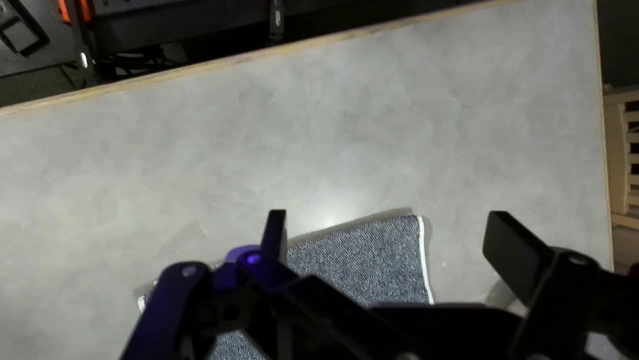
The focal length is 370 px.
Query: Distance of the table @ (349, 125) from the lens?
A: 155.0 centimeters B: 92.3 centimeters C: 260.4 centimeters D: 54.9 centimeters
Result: D: 54.9 centimeters
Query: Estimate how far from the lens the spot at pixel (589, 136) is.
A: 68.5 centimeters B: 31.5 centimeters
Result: A: 68.5 centimeters
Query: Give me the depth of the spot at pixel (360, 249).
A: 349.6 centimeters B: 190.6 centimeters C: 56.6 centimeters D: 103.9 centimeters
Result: C: 56.6 centimeters
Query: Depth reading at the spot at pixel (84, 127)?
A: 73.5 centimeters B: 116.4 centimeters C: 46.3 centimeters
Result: C: 46.3 centimeters
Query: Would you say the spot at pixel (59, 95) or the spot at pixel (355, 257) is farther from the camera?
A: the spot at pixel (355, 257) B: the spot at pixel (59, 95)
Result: A: the spot at pixel (355, 257)
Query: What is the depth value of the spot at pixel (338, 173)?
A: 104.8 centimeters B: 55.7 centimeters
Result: B: 55.7 centimeters
